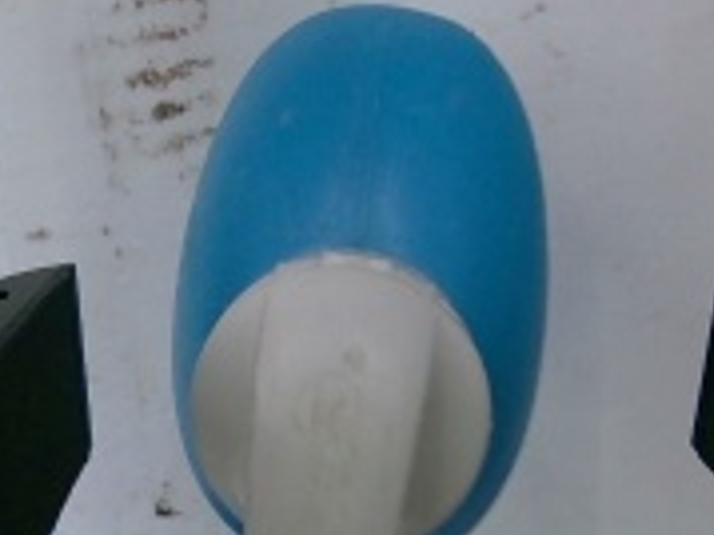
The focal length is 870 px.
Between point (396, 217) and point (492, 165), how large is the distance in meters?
0.017

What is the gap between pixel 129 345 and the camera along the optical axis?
288 mm

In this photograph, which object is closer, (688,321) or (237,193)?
(237,193)

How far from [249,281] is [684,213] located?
202 millimetres

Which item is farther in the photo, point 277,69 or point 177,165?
point 177,165

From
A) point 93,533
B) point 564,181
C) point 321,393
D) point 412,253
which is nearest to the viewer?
point 321,393

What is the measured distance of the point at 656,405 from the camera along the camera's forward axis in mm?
282

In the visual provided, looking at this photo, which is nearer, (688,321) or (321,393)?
(321,393)

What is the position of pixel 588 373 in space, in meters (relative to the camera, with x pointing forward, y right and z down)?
(0.282, 0.074, 0.034)

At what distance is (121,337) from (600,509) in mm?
169

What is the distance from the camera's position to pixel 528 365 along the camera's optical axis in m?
0.122

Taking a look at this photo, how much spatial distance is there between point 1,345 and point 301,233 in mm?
39

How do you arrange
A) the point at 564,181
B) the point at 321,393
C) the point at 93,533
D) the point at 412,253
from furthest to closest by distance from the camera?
the point at 93,533 → the point at 564,181 → the point at 412,253 → the point at 321,393

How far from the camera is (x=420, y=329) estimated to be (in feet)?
0.295

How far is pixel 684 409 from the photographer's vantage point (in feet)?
0.924

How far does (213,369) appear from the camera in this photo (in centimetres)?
9.9

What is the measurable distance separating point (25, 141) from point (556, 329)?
18.3 cm

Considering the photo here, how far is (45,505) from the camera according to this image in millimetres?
93

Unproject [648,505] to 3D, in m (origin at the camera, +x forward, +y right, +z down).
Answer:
(0.286, 0.096, 0.078)

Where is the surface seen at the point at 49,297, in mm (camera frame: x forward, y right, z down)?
(97, -35, 3)

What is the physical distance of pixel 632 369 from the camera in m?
0.281

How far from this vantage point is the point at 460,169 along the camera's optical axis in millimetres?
114
